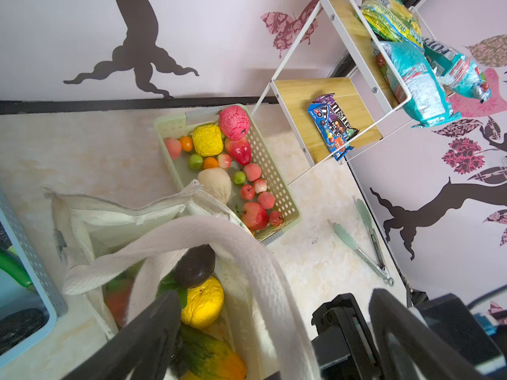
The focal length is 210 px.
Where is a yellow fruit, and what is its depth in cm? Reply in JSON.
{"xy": [207, 134], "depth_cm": 46.1}
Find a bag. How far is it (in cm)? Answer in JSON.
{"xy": [427, 108], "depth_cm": 28.6}
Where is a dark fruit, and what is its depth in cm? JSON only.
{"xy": [194, 268], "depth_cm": 29.3}
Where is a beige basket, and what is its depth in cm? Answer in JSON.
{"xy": [173, 126], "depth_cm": 42.9}
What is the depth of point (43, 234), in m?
0.335
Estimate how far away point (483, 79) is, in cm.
37.1
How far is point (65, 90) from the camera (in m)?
0.416
